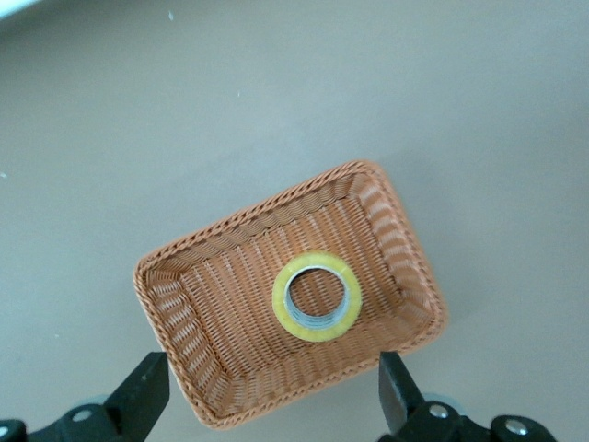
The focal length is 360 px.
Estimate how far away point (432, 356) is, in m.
0.487
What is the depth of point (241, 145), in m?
0.492
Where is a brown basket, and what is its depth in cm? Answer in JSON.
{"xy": [203, 287], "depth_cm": 49.1}
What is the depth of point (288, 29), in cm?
48.6
